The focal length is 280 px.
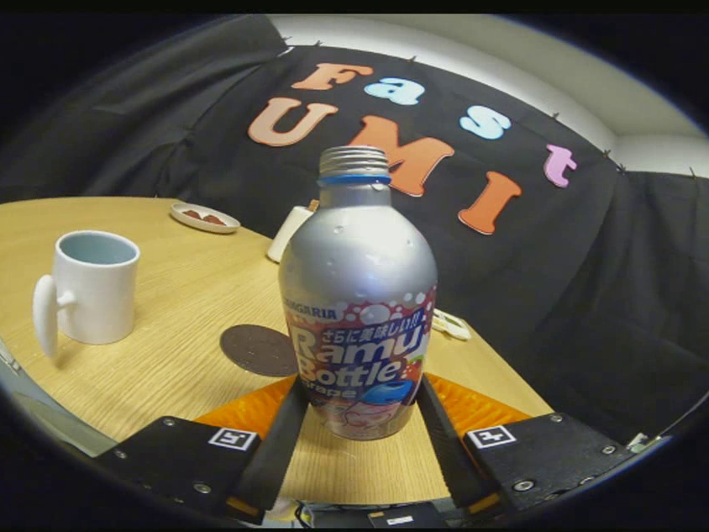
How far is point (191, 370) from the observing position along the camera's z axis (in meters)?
0.185

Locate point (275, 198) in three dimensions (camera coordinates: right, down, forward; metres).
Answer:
(-0.235, -0.234, 0.783)

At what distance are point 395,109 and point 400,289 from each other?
0.839 metres

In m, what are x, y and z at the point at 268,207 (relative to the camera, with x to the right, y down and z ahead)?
(-0.259, -0.206, 0.788)

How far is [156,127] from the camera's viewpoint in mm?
540

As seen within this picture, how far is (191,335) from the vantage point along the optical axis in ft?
0.749

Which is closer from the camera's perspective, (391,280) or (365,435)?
(391,280)

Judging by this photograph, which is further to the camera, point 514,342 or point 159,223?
point 514,342

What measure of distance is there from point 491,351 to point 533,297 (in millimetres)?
355

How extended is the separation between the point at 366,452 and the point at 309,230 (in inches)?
8.10

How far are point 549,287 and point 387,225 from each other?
0.983m

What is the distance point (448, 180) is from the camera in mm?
753

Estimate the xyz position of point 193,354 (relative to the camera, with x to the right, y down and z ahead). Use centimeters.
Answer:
(-14.6, 8.9, 20.6)

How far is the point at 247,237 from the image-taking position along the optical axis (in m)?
0.678

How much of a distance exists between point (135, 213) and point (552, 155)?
1.223 m

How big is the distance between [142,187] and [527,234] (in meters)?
1.212

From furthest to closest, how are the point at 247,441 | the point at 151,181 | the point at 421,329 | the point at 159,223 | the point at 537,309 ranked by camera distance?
the point at 537,309 → the point at 151,181 → the point at 159,223 → the point at 421,329 → the point at 247,441

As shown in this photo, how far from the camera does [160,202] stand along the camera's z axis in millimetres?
618

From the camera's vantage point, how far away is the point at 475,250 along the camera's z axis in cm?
79.8

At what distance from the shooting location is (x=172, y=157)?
0.628 m

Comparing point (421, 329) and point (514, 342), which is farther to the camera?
point (514, 342)

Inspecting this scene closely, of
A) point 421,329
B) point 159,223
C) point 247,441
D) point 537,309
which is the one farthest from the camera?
point 537,309

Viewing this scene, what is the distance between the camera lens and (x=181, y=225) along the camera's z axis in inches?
20.39
